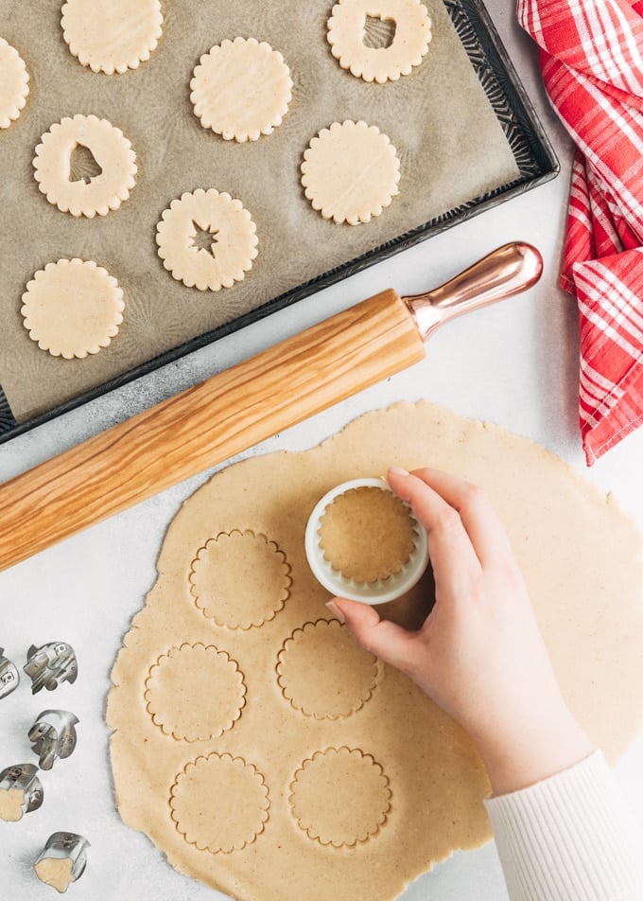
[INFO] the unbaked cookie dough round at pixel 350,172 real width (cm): 5.0
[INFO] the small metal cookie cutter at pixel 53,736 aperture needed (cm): 2.5
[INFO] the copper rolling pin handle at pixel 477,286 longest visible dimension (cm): 6.9
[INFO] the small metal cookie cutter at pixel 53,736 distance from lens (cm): 59.1
